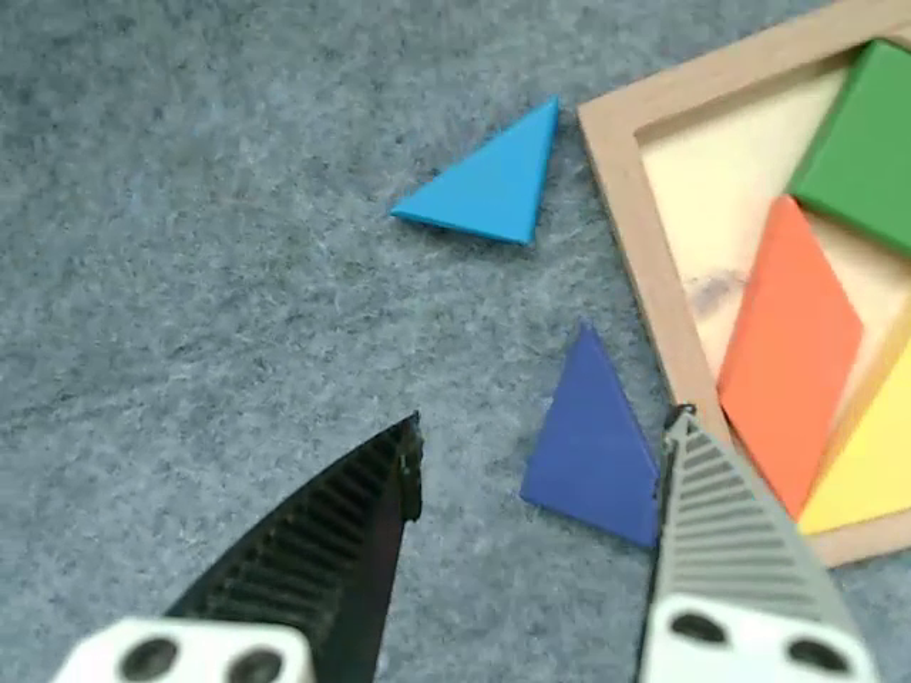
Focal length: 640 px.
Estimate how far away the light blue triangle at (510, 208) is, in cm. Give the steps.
True size ≈ 2.4 cm
Edge pixels: (473, 154), (531, 239)
Size in the image = √((531 − 473)² + (239 − 154)²) = 103 px
Distance from the camera = focal length × true size / size in the image = 640 × 2.4 / 103 = 14.9 cm
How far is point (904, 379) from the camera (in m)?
0.144
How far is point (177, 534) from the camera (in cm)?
18.6
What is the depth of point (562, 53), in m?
0.151
